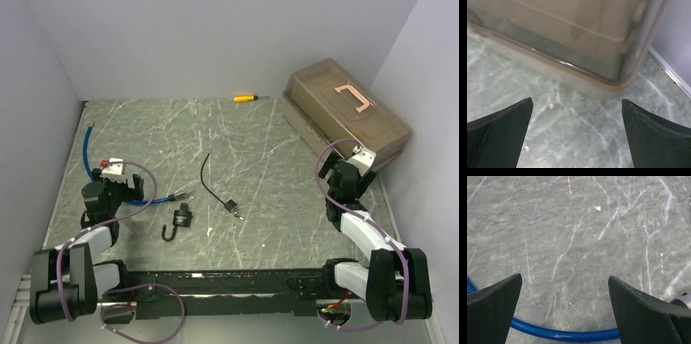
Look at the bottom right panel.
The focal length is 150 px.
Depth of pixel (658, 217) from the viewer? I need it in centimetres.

27.9

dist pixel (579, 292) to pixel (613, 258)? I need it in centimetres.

7.6

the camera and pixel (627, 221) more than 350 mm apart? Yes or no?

no

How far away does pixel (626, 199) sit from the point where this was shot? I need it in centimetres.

29.8

